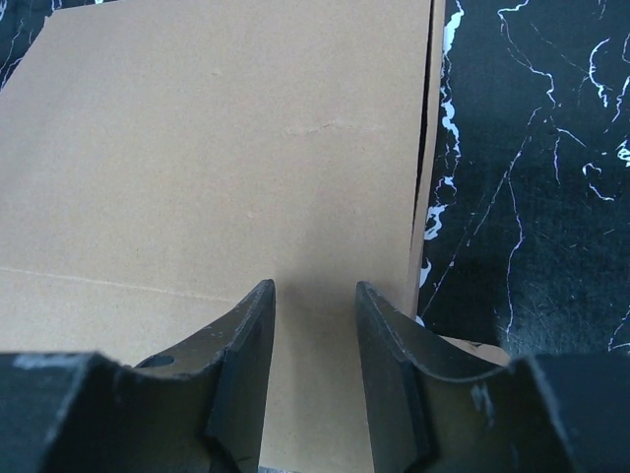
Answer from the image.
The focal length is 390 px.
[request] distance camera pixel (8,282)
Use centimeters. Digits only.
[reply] 19.6
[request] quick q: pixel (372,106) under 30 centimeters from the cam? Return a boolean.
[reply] true
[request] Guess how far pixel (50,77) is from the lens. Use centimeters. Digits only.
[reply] 25.2
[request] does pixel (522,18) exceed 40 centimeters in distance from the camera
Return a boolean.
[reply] false
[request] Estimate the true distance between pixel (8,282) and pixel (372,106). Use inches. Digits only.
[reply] 8.1
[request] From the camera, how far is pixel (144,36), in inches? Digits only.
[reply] 9.4
